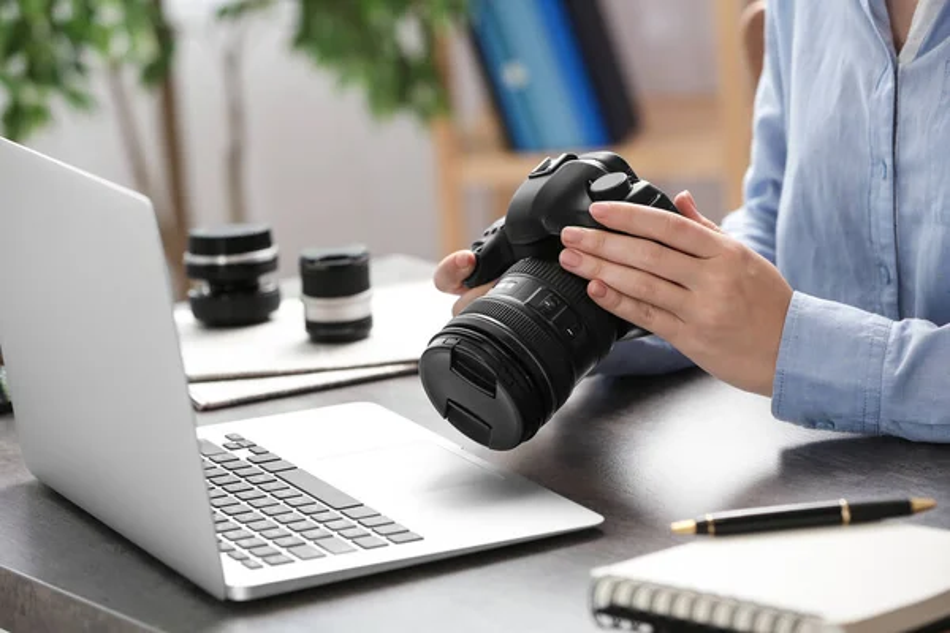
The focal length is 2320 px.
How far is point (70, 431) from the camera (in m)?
1.399
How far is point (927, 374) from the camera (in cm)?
147.7
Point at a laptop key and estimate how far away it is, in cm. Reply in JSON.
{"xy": [319, 489], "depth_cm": 139.9}
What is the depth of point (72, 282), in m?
1.317
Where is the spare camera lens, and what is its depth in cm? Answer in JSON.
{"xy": [231, 274], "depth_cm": 188.3}
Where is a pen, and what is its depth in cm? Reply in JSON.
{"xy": [801, 515], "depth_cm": 124.9}
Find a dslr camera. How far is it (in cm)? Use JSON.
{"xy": [531, 307], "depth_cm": 143.2}
